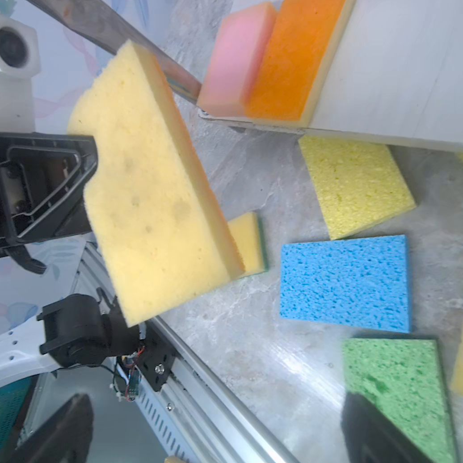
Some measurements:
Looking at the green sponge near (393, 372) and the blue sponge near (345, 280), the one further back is the blue sponge.
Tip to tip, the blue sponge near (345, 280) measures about 11.9 centimeters.
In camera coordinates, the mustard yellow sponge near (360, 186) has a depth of 29.4 centimeters.
